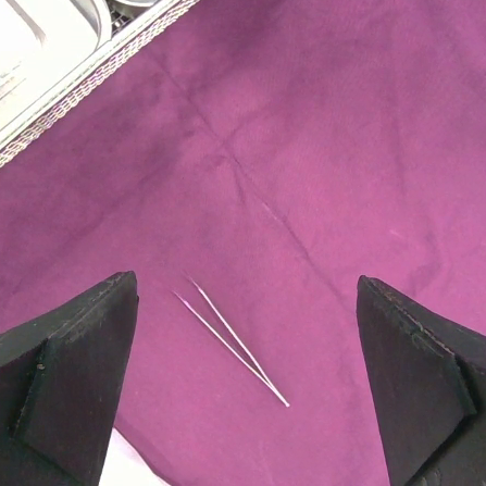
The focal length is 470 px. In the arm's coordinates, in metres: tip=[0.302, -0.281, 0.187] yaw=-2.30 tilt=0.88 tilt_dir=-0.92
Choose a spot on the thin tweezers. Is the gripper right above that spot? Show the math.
Thin tweezers: pixel (258, 372)
Spot straight below the gripper: (192, 250)
Error right in the image ≈ 0.046 m
Error up in the image ≈ -0.086 m
Image right, in the arm's axes = (cos(yaw), sin(yaw)) = (cos(-2.30), sin(-2.30)) = (-0.666, -0.746)
Image up, in the arm's axes = (-sin(yaw), cos(yaw)) = (0.746, -0.666)
Move = error right × image right + error up × image up = 0.046 × (-0.666, -0.746) + (-0.086) × (0.746, -0.666) = (-0.095, 0.023) m
New position = tip + move = (0.302, -0.281) + (-0.095, 0.023) = (0.207, -0.258) m
Length of the move = √((-0.095)² + 0.023²) = 0.098 m
Lined up (within 0.02 m)? 0.098 ≥ 0.02, so no
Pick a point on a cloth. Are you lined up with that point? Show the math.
Cloth: pixel (424, 126)
Spot straight below the gripper: (192, 250)
Error right in the image ≈ 0.169 m
Error up in the image ≈ 0.089 m
Image right, in the arm's axes = (cos(yaw), sin(yaw)) = (cos(-2.30), sin(-2.30)) = (-0.666, -0.746)
Image up, in the arm's axes = (-sin(yaw), cos(yaw)) = (0.746, -0.666)
Move = error right × image right + error up × image up = 0.169 × (-0.666, -0.746) + 0.089 × (0.746, -0.666) = (-0.046, -0.185) m
New position = tip + move = (0.302, -0.281) + (-0.046, -0.185) = (0.256, -0.466) m
Length of the move = √((-0.046)² + (-0.185)²) = 0.191 m
Lined up (within 0.02 m)? 0.191 ≥ 0.02, so no
